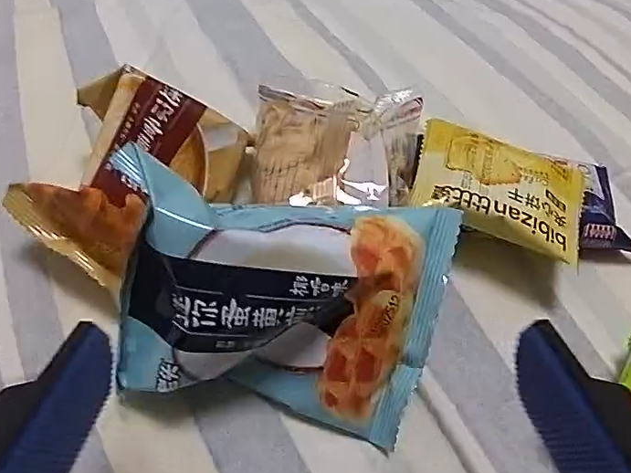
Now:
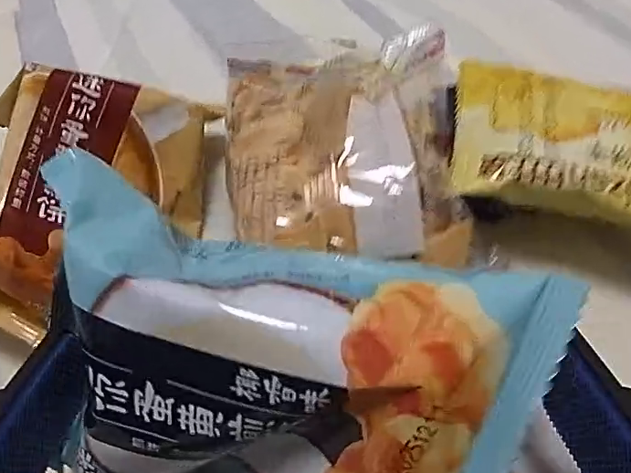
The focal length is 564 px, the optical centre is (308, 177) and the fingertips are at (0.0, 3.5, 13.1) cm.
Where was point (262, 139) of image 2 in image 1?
[284, 149]
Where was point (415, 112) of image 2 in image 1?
[393, 149]
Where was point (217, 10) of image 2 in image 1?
[239, 42]
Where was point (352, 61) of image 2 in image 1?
[353, 107]
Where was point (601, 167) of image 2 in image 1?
[516, 205]
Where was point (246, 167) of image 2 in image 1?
[271, 167]
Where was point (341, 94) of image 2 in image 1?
[344, 129]
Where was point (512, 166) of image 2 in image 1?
[455, 195]
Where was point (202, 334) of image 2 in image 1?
[273, 258]
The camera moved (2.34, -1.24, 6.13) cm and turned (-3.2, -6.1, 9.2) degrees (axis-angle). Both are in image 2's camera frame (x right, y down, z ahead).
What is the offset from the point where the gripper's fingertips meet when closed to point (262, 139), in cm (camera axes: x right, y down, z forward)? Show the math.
In image 1: (284, 149)
Lens distortion: small
Corrected for the turn = (284, 149) rotated by (3.2, 6.1, -9.2) degrees = (337, 117)
Disparity in x = 337 - 262 = 75 px
Pixels from centre = 337 - 308 = 29 px
Depth = (focal length * move right - pixels from centre * move ahead) / disparity = (564 * 2.34 - 29 * 6.13) / 75 = (1319.76 - 177.77) / 75 = 1141.99 / 75 = 15.2 cm
Right of the camera = (x - centre x) * depth / focal length = (262 - 308) * 15.2 / 564 = -1.2 cm
Down from the camera = (y - centre y) * depth / focal length = (139 - 177) * 15.2 / 564 = -1.0 cm
From the fingertips = (right, down, depth) - fingertips = (-1.2, -1.0, 15.2) - (0.0, 3.5, 13.1) = (-1.2, -4.5, 2.1) cm
If I closed now, would that point be between the fingertips? no
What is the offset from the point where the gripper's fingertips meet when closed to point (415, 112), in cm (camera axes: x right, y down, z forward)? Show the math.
In image 1: (393, 149)
Lens distortion: too large to triangulate
Depth: about 14.9 cm
Right of the camera = (x - centre x) * depth / focal length = (415 - 308) * 14.9 / 564 = 2.8 cm
Down from the camera = (y - centre y) * depth / focal length = (112 - 177) * 14.9 / 564 = -1.7 cm
From the fingertips = (right, down, depth) - fingertips = (2.8, -1.7, 14.9) - (0.0, 3.5, 13.1) = (2.8, -5.2, 1.8) cm
If I closed now, would that point be between the fingertips? no
